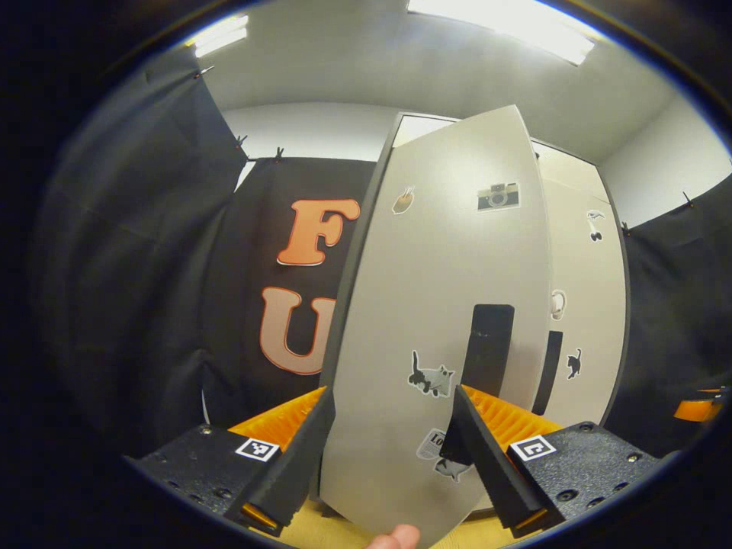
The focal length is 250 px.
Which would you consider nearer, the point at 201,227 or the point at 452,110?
the point at 201,227

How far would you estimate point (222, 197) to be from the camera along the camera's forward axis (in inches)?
30.28

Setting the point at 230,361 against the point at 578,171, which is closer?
the point at 578,171

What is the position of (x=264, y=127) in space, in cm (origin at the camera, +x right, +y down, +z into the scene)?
(-61.1, -94.4, 107.0)

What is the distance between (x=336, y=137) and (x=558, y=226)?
1.096 meters

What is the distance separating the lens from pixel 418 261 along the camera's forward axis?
258 millimetres

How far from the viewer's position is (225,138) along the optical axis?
0.669 metres

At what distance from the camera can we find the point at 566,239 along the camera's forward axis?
299 millimetres

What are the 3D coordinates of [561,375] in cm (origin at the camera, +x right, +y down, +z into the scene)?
(28.1, 17.1, 24.2)

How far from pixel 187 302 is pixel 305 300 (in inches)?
16.01

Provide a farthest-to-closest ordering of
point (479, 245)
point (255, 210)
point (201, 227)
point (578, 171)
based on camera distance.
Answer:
point (255, 210), point (201, 227), point (578, 171), point (479, 245)

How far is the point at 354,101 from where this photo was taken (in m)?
1.214

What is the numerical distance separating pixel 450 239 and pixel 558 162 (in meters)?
0.418

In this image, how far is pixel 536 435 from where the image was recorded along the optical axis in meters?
0.062

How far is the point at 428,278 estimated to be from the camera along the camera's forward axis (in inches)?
9.46

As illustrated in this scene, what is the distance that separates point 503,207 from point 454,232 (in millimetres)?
60

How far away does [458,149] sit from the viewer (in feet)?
0.866

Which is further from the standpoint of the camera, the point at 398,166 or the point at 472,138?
the point at 398,166

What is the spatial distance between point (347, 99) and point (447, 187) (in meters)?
1.541

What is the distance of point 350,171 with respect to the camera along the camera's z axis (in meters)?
0.879

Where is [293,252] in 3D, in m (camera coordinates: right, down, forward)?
(-0.249, -0.087, 0.802)

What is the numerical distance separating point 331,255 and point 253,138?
0.949 metres

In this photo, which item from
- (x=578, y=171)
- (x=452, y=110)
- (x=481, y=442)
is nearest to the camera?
(x=481, y=442)
